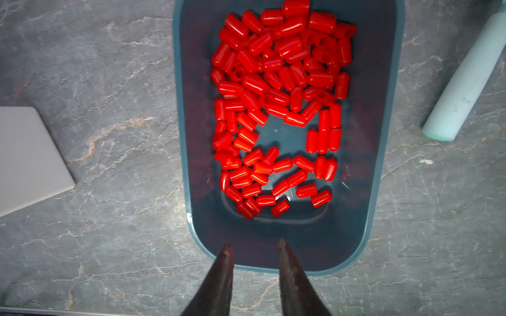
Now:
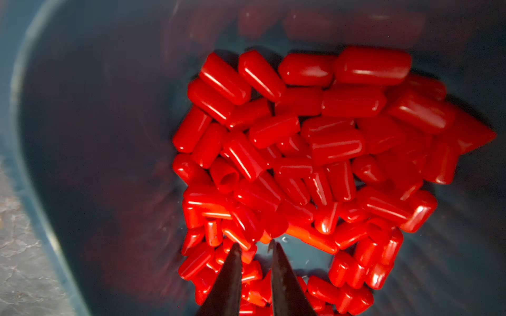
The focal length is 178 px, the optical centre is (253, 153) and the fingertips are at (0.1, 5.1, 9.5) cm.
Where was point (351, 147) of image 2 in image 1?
[295, 45]
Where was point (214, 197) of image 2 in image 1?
[232, 86]
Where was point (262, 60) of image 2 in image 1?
[253, 15]
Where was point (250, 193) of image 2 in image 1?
[250, 79]
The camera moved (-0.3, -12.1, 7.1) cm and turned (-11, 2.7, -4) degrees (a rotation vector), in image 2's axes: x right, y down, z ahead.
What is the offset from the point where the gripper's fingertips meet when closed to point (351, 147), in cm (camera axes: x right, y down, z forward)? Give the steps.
In image 1: (295, 45)
Lens distortion: small, but non-square pixels can throw off triangulation
Depth ≈ 7.8 cm
Right of the camera = (x − centre x) × depth ÷ focal length = (351 − 253) × 7.8 ÷ 178 = 4.3 cm
Down from the camera = (y − centre y) × depth ÷ focal length = (147 − 153) × 7.8 ÷ 178 = -0.3 cm
From the fingertips = (right, down, depth) − fingertips = (4.3, -0.3, 7.8) − (0.1, 5.1, 9.5) = (4.2, -5.4, -1.7) cm
Between the fingers? no
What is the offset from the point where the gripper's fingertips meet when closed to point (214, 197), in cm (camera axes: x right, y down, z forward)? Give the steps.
In image 1: (232, 86)
Lens distortion: small
Corrected for the turn = (232, 86) rotated by (11, -2.7, 4) degrees = (227, 41)
Shift in y = 41 − 197 = -156 px
Pixels from centre = 41 − 153 = -112 px
Depth = (focal length × move down − pixels from centre × move ahead) ÷ shift = (178 × (-12.1) − (-112) × 7.1) ÷ (-156) = (-2153.8 − (-795.2)) ÷ (-156) = -1358.6 ÷ (-156) = 8.7 cm
Right of the camera ≈ -2.0 cm
Down from the camera ≈ 2.0 cm
From the fingertips = (right, down, depth) − fingertips = (-2.0, 2.0, 8.7) − (0.1, 5.1, 9.5) = (-2.1, -3.1, -0.8) cm
Between the fingers? no
